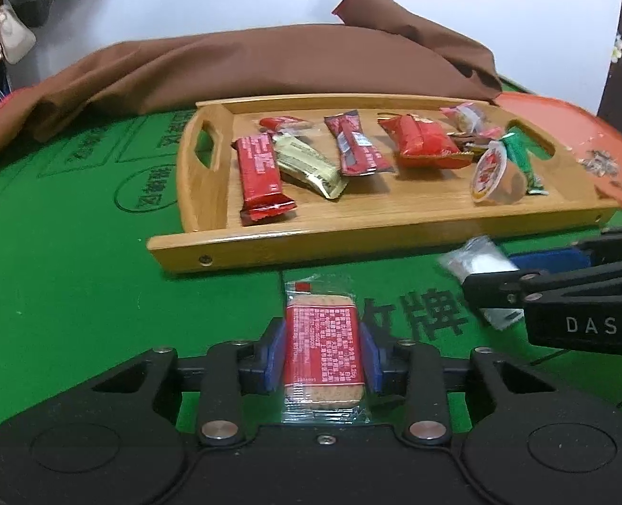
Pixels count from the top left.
- For the spot at pixel (x=597, y=215) and the spot at pixel (x=91, y=148), whose distance to the camera is larger? Tell me briefly.
- The more distant is the spot at pixel (x=91, y=148).
- Need the farther of the spot at pixel (x=174, y=4) and the spot at pixel (x=594, y=71) from the camera. Tell me briefly.
- The farther one is the spot at pixel (x=594, y=71).
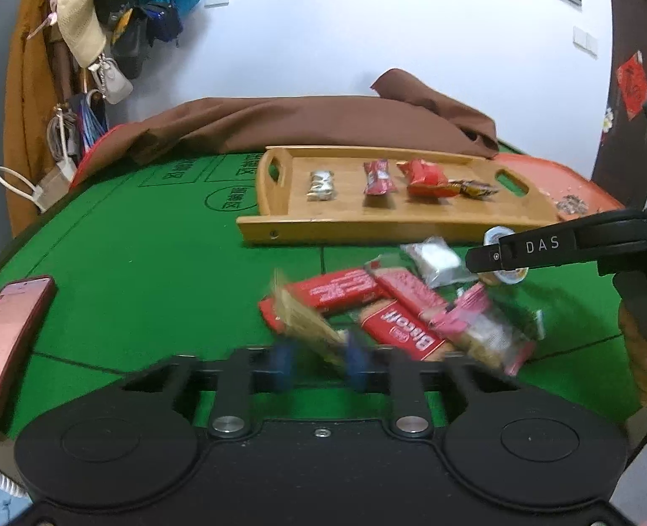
- For the spot at pixel (x=230, y=164) and the spot at pixel (x=170, y=73), whose distance to the camera is larger? Tell me briefly.
- The more distant is the spot at pixel (x=170, y=73).
- Need the farther of the spot at pixel (x=117, y=187) and the spot at pixel (x=227, y=223) from the camera. Tell me briefly.
- The farther one is the spot at pixel (x=117, y=187).
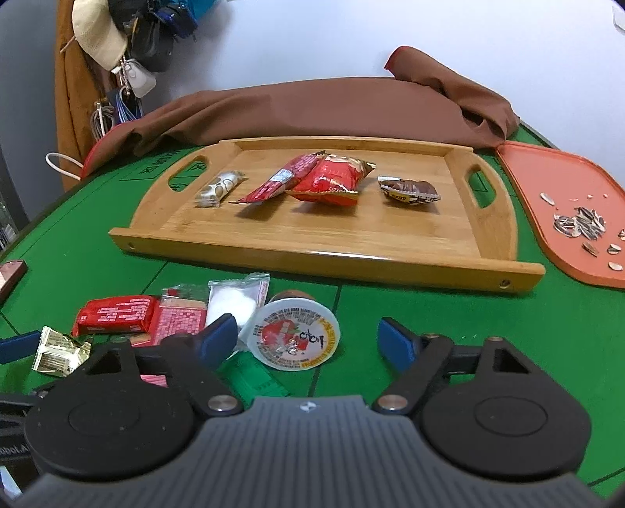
- For the spot at pixel (x=473, y=95) and the spot at pixel (x=316, y=330), whose distance to the camera is larger? Tell me briefly.
- The more distant is the spot at pixel (x=473, y=95).
- Need the farther of the spot at pixel (x=404, y=152) and the spot at pixel (x=443, y=303) from the camera. Tell me briefly.
- The farther one is the spot at pixel (x=404, y=152).
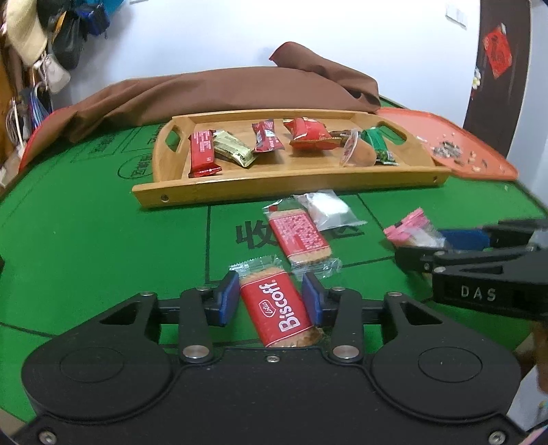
- For the spot at pixel (x=150, y=101) and the spot at pixel (x=119, y=282), whose distance to the camera is larger? Tell me briefly.
- The more distant is the spot at pixel (x=150, y=101).
- Need the farther of the spot at pixel (x=188, y=53) and the spot at pixel (x=86, y=317) from the camera. Tell me briefly.
- The farther one is the spot at pixel (x=188, y=53).
